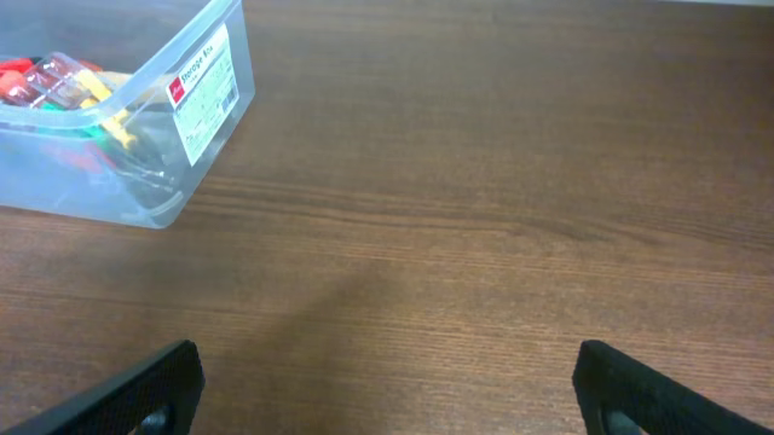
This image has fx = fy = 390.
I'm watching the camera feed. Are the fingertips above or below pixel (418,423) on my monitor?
In the photo, the fingertips are above pixel (418,423).

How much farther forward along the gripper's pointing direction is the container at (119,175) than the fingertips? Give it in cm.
It's 11.8 centimetres.

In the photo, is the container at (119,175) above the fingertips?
Yes.

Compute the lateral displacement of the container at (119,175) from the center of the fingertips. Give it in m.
About 0.136 metres left, I think.

